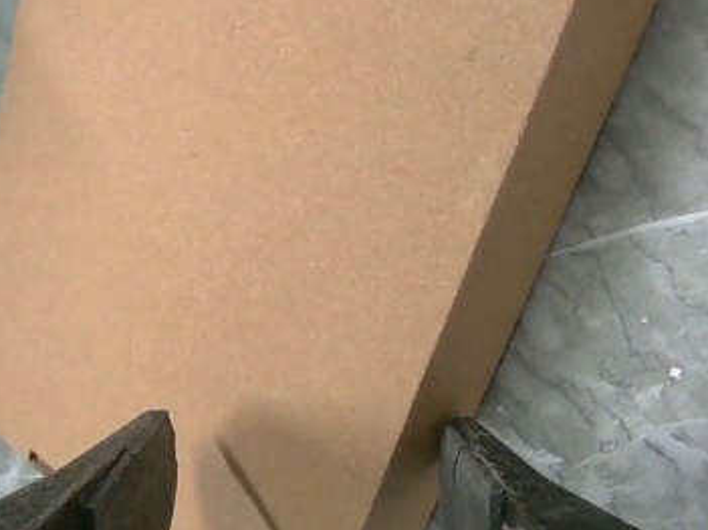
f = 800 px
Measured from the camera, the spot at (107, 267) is 172 millimeters away.
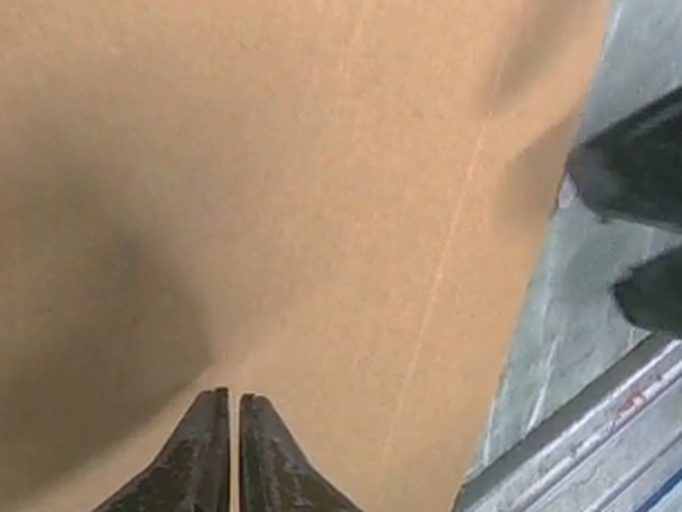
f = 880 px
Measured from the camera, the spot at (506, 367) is 275 millimeters away.
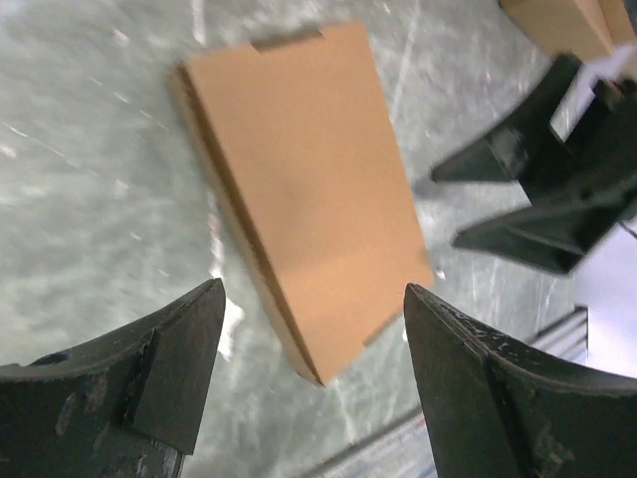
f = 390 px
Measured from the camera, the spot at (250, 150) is 206 millimeters away.
